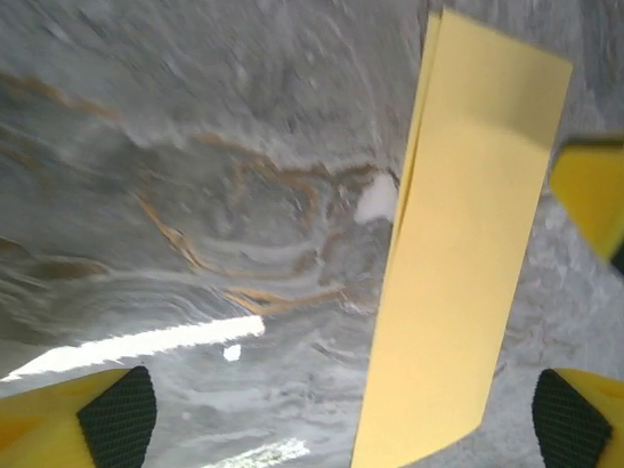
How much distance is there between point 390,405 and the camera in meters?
0.193

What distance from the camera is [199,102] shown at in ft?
0.353

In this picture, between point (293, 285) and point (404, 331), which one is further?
point (404, 331)

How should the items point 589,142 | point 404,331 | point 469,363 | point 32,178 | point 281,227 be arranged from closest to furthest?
point 32,178 → point 281,227 → point 589,142 → point 404,331 → point 469,363

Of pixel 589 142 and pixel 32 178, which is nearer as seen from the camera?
pixel 32 178

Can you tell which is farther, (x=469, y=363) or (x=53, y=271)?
(x=469, y=363)

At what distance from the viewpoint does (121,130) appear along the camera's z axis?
100 millimetres

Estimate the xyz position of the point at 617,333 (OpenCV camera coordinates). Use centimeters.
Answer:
(25.3, 8.3, 35.5)

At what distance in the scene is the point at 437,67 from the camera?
148 millimetres

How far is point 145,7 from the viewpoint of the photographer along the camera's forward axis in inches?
3.74

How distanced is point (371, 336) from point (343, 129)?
80mm

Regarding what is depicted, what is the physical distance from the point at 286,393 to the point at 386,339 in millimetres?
46

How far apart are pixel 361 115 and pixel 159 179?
63mm

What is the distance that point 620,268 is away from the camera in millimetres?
135

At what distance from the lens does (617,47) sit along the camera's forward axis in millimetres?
216

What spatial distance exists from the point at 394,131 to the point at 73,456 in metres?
0.120

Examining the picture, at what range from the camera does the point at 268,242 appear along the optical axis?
131 mm

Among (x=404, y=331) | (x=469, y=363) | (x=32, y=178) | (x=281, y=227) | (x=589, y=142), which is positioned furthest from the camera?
(x=469, y=363)

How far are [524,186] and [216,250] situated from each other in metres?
0.151

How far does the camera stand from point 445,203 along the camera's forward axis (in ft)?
0.568

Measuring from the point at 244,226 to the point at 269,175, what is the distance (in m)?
0.016

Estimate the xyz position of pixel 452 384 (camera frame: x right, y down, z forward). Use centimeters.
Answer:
(6.9, 7.4, 21.8)

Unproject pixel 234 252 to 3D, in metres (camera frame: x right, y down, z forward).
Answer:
(-0.021, 0.005, 0.126)
